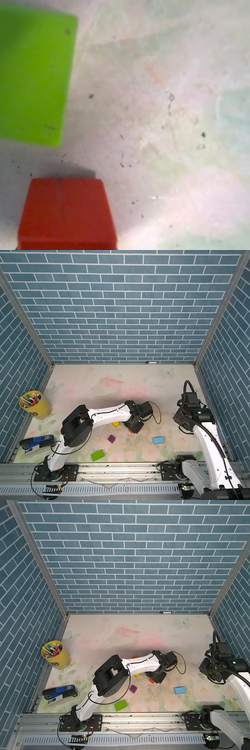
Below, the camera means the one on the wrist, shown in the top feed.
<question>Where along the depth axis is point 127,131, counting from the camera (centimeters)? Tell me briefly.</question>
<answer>Looking through the camera, point 127,131 is about 8.3 cm away.</answer>
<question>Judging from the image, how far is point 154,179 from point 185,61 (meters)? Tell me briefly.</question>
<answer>Taking depth into account, point 154,179 and point 185,61 are 0.045 m apart.</answer>
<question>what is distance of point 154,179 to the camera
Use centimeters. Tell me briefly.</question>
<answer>From the viewpoint of this photo, point 154,179 is 9.3 cm away.</answer>
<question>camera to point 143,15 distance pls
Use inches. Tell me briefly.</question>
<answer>Relative to the camera, point 143,15 sits at a depth of 2.7 in.</answer>
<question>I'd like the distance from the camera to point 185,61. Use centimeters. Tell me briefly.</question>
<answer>From the lens, point 185,61 is about 7.8 cm away.</answer>
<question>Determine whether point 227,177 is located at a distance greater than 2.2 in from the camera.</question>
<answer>Yes.</answer>
